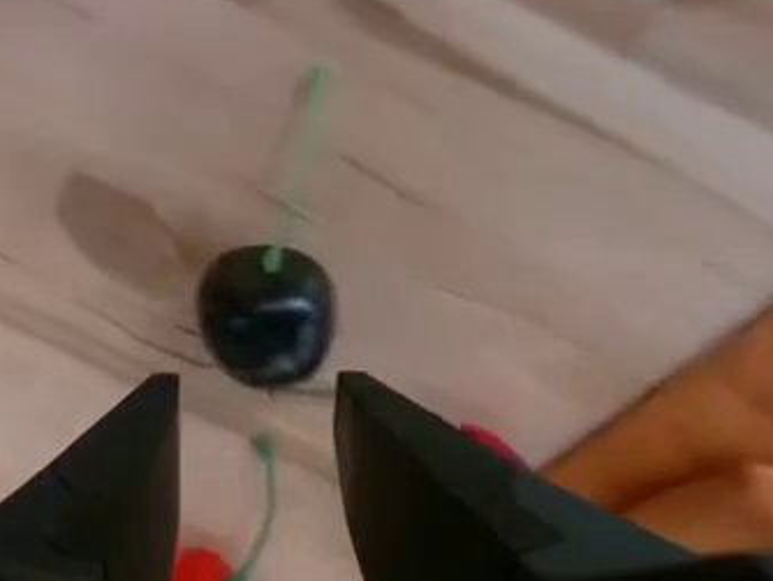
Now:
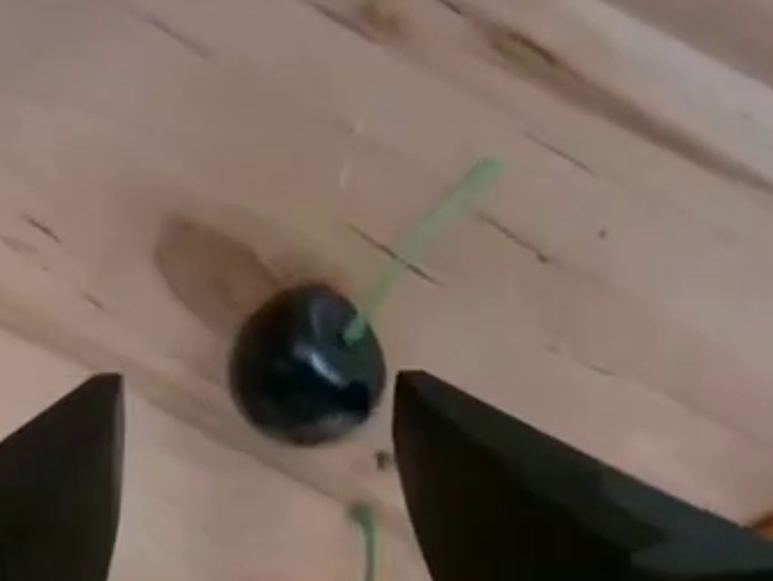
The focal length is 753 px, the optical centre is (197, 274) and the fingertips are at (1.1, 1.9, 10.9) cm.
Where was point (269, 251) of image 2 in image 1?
[165, 204]
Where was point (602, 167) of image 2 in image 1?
[447, 111]
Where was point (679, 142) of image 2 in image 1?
[508, 86]
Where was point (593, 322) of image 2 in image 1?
[449, 252]
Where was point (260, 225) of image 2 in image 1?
[154, 180]
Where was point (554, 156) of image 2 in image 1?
[404, 102]
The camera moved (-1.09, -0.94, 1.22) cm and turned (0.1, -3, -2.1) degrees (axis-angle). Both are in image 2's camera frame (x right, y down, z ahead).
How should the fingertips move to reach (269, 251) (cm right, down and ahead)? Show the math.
In image 1: (165, 204)
Lens distortion: small
Without the rotation = (165, 204) rotated by (-0.1, 3, 2.1) degrees = (207, 205)
Parallax in x = 207 - 269 = -62 px
Pixels from centre = 207 - 197 = 10 px
Depth = (focal length * move right - pixels from centre * move ahead) / parallax = (753 * (-1.09) - 10 * 1.22) / (-62) = (-820.77 - 12.2) / (-62) = -832.97 / (-62) = 13.4 cm
Right of the camera = (x - centre x) * depth / focal length = (269 - 197) * 13.4 / 753 = 1.3 cm
Down from the camera = (y - centre y) * depth / focal length = (251 - 274) * 13.4 / 753 = -0.4 cm
From the fingertips = (right, down, depth) - fingertips = (1.3, -0.4, 13.4) - (1.1, 1.9, 10.9) = (0.2, -2.3, 2.5) cm
Is that point where the fingertips would close? no
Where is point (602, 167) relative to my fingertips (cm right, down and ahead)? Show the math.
In image 1: (447, 111)
Lens distortion: small
Without the rotation = (447, 111) rotated by (-0.1, 3, 2.1) degrees = (497, 119)
Parallax in x = 497 - 602 = -105 px
Pixels from centre = 497 - 197 = 300 px
Depth = (focal length * move right - pixels from centre * move ahead) / parallax = (753 * (-1.09) - 300 * 1.22) / (-105) = (-820.77 - 366) / (-105) = -1186.77 / (-105) = 11.3 cm
Right of the camera = (x - centre x) * depth / focal length = (602 - 197) * 11.3 / 753 = 6.1 cm
Down from the camera = (y - centre y) * depth / focal length = (167 - 274) * 11.3 / 753 = -1.6 cm
From the fingertips = (right, down, depth) - fingertips = (6.1, -1.6, 11.3) - (1.1, 1.9, 10.9) = (5.0, -3.5, 0.4) cm
Is that point where the fingertips would close? no
